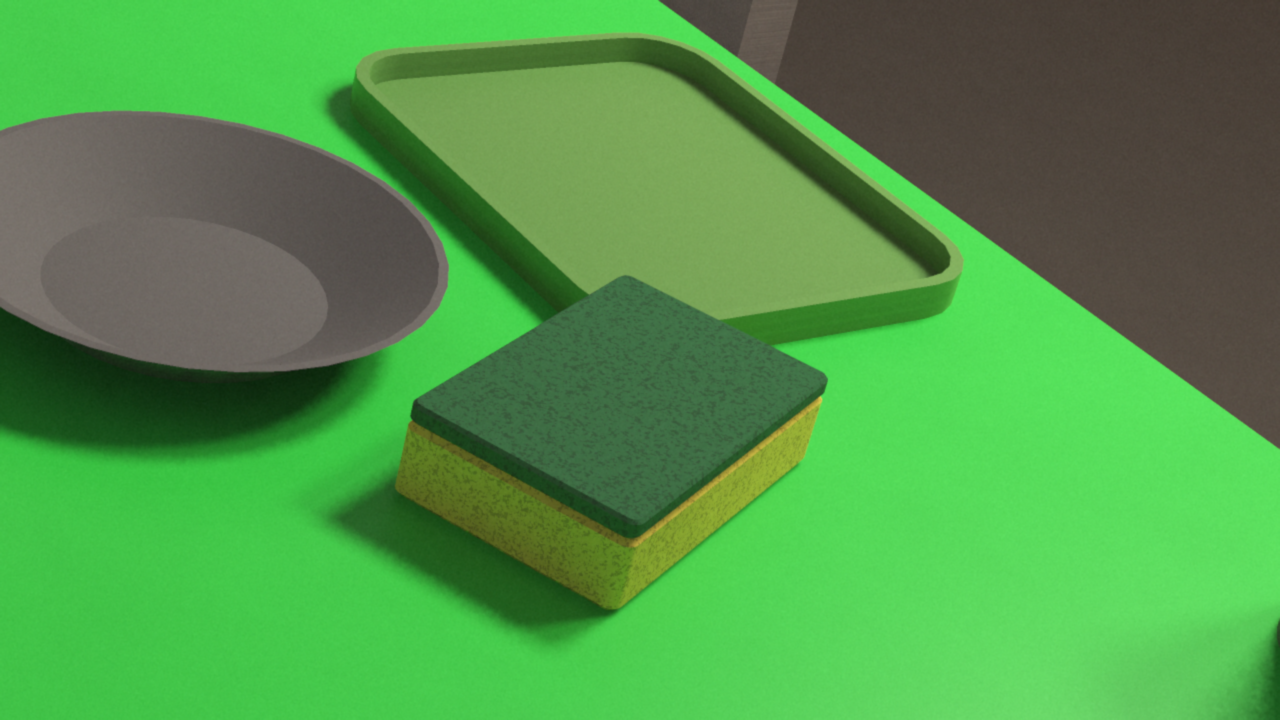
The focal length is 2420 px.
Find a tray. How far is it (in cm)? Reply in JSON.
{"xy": [653, 182], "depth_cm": 83.5}
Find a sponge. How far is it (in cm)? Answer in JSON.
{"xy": [610, 438], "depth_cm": 63.7}
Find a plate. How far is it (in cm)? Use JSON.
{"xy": [207, 246], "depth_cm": 72.7}
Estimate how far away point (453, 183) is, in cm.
78.7
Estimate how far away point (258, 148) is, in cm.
75.3
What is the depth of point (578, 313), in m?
0.690
